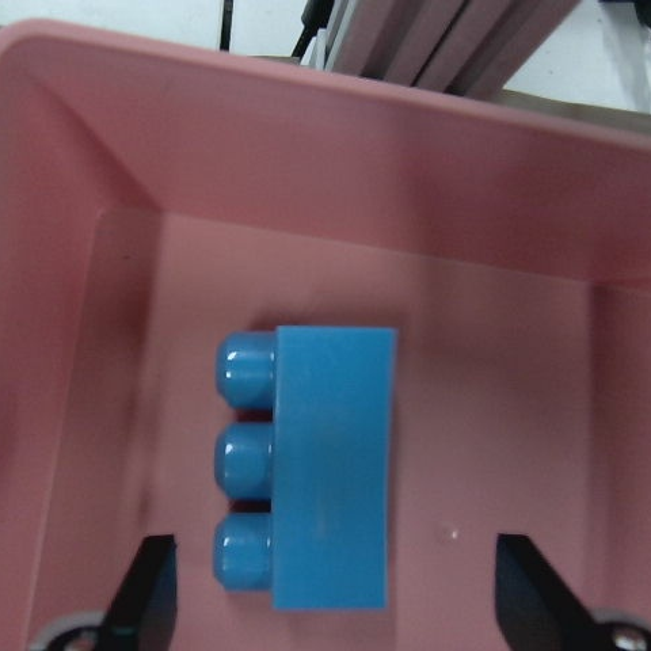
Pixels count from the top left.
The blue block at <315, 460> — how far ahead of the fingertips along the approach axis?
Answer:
About 56 millimetres, forward only.
